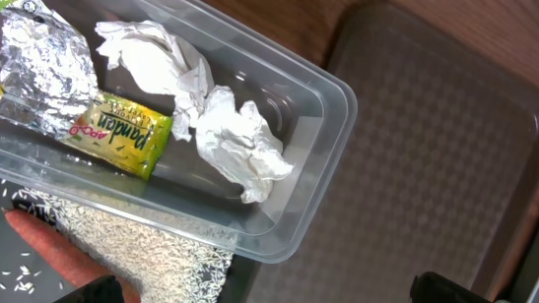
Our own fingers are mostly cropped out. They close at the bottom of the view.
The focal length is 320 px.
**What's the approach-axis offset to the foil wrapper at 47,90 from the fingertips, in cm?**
Approximately 17 cm

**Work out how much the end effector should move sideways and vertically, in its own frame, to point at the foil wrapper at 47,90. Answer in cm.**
Left 16 cm, up 3 cm

